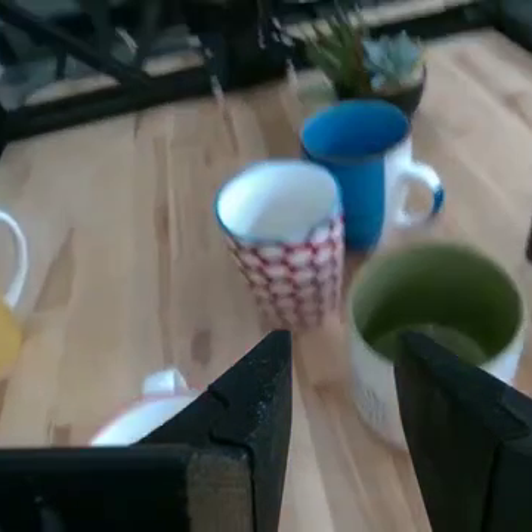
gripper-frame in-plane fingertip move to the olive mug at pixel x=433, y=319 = Right by 3 inches / down by 4 inches.
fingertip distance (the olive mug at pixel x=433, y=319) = 9 inches.
